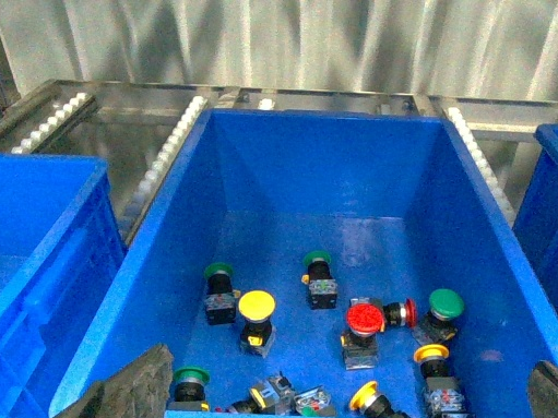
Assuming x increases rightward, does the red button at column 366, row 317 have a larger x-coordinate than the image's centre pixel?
yes
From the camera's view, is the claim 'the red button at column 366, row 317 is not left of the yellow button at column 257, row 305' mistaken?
no
